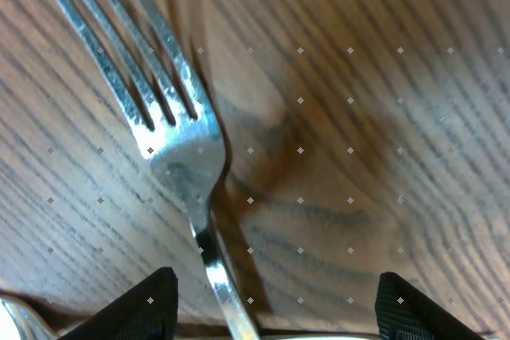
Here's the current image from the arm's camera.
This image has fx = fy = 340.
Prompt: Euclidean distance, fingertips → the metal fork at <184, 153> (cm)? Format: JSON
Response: {"answer_cm": 4.6}

